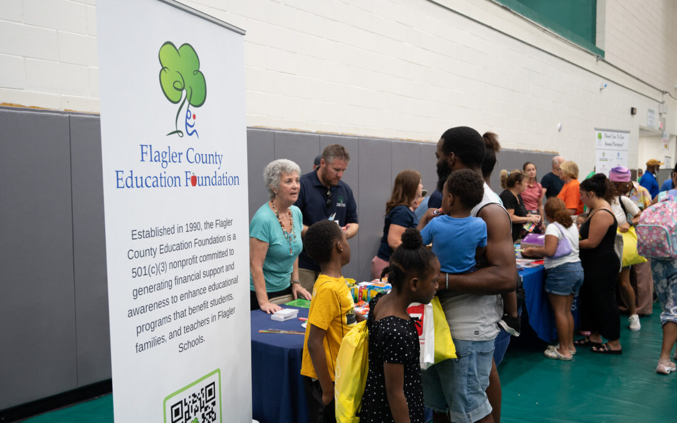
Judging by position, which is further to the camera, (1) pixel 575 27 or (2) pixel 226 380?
(1) pixel 575 27

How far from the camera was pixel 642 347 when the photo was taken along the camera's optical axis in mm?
4176

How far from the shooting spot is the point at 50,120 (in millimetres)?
2877

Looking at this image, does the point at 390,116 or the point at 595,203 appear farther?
the point at 390,116

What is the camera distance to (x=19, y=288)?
2775mm

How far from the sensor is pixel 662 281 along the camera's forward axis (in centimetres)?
354

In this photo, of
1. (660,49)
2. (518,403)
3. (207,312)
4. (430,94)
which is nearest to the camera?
(207,312)

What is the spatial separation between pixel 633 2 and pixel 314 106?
11037 millimetres

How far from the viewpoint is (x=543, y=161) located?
342 inches

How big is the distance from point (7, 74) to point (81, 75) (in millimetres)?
434

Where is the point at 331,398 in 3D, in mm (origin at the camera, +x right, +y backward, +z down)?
(-26, -1921, 752)

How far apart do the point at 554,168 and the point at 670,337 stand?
4.23 meters

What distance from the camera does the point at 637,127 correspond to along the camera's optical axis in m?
13.0

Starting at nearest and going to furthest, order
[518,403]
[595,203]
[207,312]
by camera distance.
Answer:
[207,312] < [518,403] < [595,203]

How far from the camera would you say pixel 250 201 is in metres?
4.03

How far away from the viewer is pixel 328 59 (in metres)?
4.77

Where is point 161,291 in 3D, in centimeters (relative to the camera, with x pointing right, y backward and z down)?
(-56, -151, 25)

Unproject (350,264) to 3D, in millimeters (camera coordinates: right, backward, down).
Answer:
(128, -5012, 558)

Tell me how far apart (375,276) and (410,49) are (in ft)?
9.69

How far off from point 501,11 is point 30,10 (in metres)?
6.55

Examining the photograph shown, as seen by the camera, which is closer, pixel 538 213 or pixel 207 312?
pixel 207 312

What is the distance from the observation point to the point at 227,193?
188 centimetres

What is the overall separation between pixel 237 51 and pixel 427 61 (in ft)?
14.9
